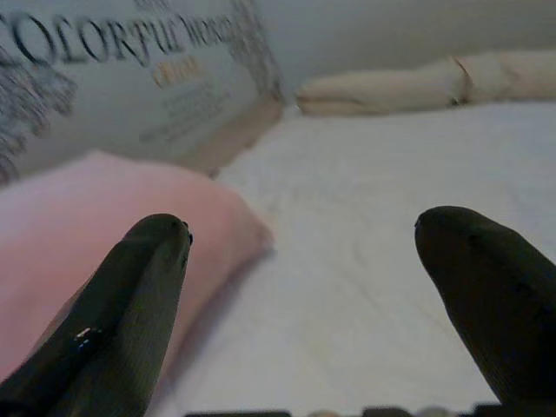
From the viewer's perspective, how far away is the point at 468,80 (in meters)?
1.013

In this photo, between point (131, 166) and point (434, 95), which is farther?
point (434, 95)

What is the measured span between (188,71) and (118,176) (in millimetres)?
500

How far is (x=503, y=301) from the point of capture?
0.069 m

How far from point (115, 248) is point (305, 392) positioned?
0.818ft

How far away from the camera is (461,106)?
1024mm

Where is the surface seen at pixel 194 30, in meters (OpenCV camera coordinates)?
(-0.194, -0.411, 0.819)

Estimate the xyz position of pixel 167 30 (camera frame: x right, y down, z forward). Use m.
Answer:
(-0.223, -0.358, 0.713)

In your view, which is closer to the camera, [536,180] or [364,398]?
[364,398]

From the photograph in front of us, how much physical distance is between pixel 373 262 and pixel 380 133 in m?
0.544

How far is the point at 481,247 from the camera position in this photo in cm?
7.5

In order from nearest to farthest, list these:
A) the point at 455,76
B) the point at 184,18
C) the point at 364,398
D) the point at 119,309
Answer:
1. the point at 119,309
2. the point at 364,398
3. the point at 184,18
4. the point at 455,76

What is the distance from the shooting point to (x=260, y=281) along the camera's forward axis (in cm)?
41.1

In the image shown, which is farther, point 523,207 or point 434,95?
point 434,95

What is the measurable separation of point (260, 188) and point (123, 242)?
58.5 centimetres

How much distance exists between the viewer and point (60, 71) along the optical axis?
46.8 cm

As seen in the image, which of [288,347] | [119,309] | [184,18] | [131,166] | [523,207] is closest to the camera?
[119,309]

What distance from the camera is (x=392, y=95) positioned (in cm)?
103.1

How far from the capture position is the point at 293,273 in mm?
418

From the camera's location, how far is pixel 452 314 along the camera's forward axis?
0.091 m

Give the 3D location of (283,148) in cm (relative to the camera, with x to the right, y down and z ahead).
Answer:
(1.6, -14.5, 87.5)

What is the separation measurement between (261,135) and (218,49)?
253mm

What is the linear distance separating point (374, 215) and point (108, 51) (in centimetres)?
48.5
